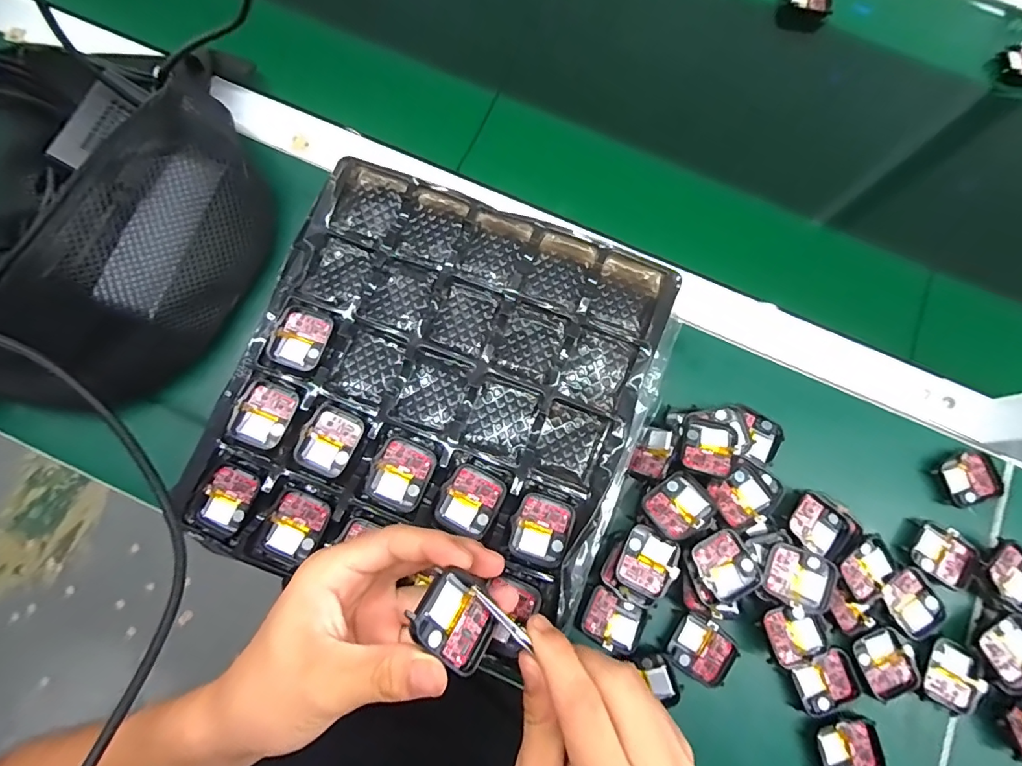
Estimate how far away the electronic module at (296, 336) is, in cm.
32.5
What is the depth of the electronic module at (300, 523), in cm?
30.4
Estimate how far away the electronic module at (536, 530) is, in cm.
30.7
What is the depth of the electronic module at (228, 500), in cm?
30.7
